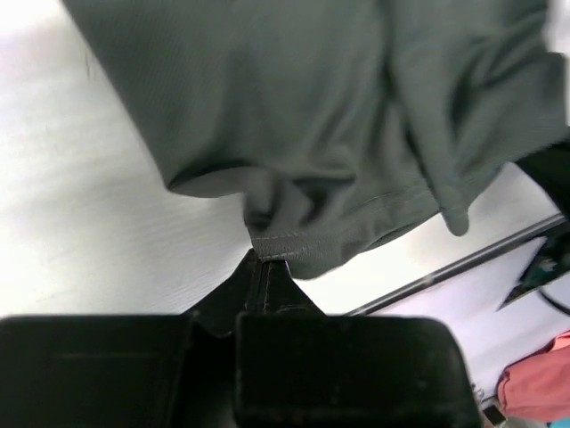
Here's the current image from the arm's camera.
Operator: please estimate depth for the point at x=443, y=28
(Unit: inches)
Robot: About 6.4 inches from the camera.
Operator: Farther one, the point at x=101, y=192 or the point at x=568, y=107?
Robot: My answer is the point at x=568, y=107.
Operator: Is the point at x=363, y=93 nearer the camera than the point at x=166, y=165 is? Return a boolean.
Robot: false
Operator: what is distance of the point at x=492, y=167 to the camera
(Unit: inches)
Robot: The point at x=492, y=167 sits about 7.8 inches away.
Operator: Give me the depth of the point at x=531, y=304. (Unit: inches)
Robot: Roughly 17.3 inches from the viewpoint.
